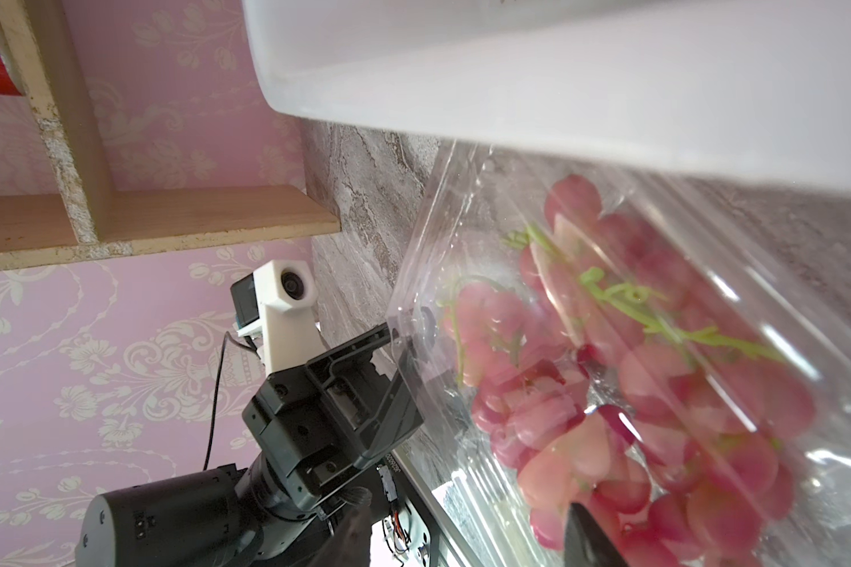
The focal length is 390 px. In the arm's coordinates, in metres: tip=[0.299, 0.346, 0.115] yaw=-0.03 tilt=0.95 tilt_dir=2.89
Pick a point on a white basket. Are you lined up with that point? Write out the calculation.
White basket: at (749, 96)
Where the gripper would land if it went straight down: (674, 400)
Offset right in the image ≈ 0.048 m
Offset up in the image ≈ 0.082 m
Image right, in the arm's axes = (cos(yaw), sin(yaw)) = (cos(-0.03), sin(-0.03)) = (1.000, -0.030)
Image up, in the arm's axes = (-sin(yaw), cos(yaw)) = (0.030, 1.000)
Move = offset right · image right + offset up · image up = 0.048 · (1.000, -0.030) + 0.082 · (0.030, 1.000) = (0.050, 0.081) m
New position = tip + move = (0.299, 0.346) + (0.050, 0.081) = (0.349, 0.427) m
Distance to move = √(0.050² + 0.081²) = 0.095 m
Lined up (within 0.02 m)? 0.095 ≥ 0.02, so no
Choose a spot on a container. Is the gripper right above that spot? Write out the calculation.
Container: at (844, 501)
Where the gripper would land if it went straight down: (674, 400)
Offset right in the image ≈ 0.051 m
Offset up in the image ≈ -0.008 m
Image right, in the arm's axes = (cos(yaw), sin(yaw)) = (cos(-0.03), sin(-0.03)) = (1.000, -0.030)
Image up, in the arm's axes = (-sin(yaw), cos(yaw)) = (0.030, 1.000)
Move = offset right · image right + offset up · image up = 0.051 · (1.000, -0.030) + (-0.008) · (0.030, 1.000) = (0.051, -0.010) m
New position = tip + move = (0.299, 0.346) + (0.051, -0.010) = (0.350, 0.336) m
Distance to move = √(0.051² + (-0.010)²) = 0.052 m
Lined up (within 0.02 m)? 0.052 ≥ 0.02, so no
